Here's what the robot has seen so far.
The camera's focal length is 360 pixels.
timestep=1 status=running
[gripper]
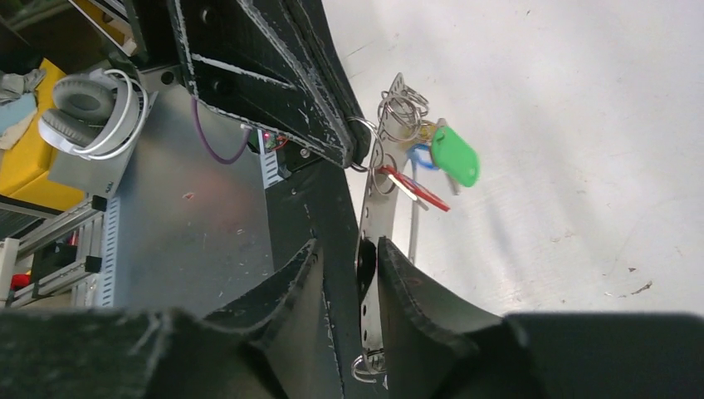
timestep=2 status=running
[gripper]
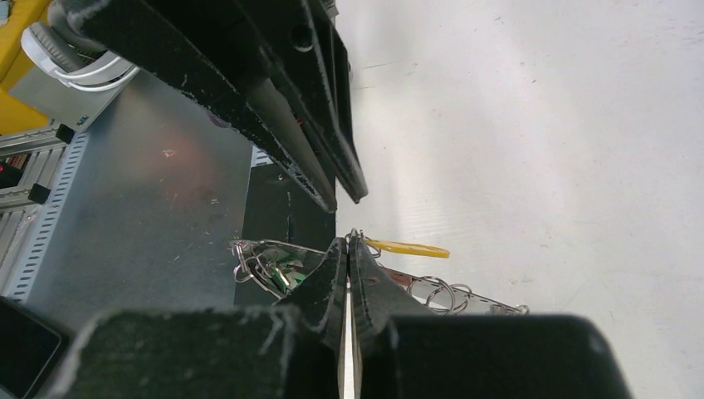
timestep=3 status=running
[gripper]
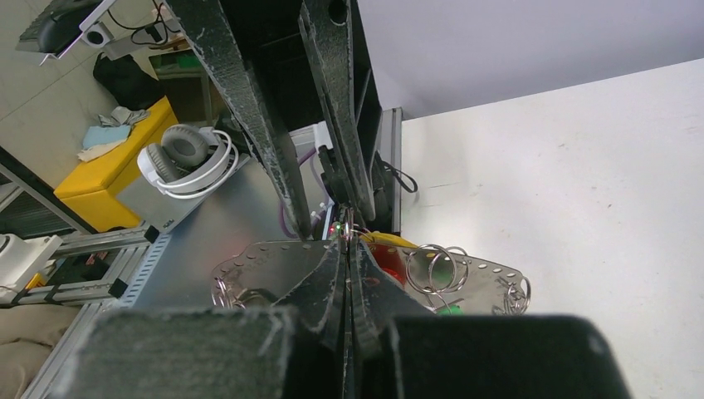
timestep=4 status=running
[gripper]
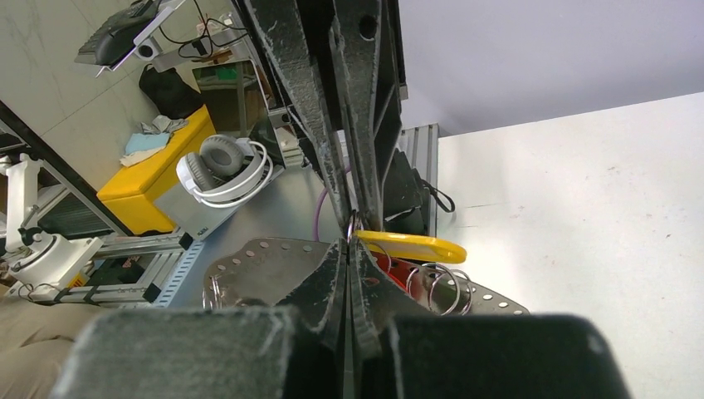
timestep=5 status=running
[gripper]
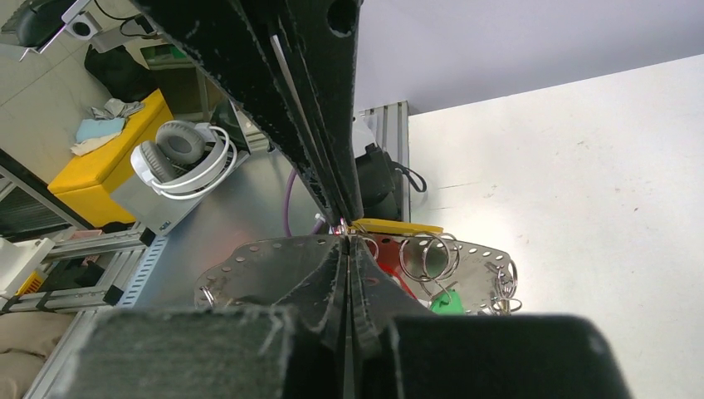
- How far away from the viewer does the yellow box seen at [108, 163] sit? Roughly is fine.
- In this image, the depth of the yellow box seen at [108, 163] is roughly 80 inches.
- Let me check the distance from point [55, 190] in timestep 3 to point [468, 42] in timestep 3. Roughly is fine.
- Point [55, 190] in timestep 3 and point [468, 42] in timestep 3 sit about 101 inches from each other.
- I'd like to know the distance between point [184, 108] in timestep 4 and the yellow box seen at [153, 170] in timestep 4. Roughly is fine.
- From point [184, 108] in timestep 4 to the yellow box seen at [153, 170] in timestep 4 it is 27 inches.
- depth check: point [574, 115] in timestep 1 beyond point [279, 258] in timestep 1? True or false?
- False
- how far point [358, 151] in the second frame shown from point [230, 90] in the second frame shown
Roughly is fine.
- In the real scene, point [358, 151] in the second frame shown and point [230, 90] in the second frame shown are separated by 14 inches, point to point.
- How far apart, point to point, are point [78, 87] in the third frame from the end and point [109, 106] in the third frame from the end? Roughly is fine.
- Measured point to point, point [78, 87] in the third frame from the end and point [109, 106] in the third frame from the end are 9 inches apart.
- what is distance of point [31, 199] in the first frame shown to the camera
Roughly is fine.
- The distance from the camera to point [31, 199] in the first frame shown is 80 inches.
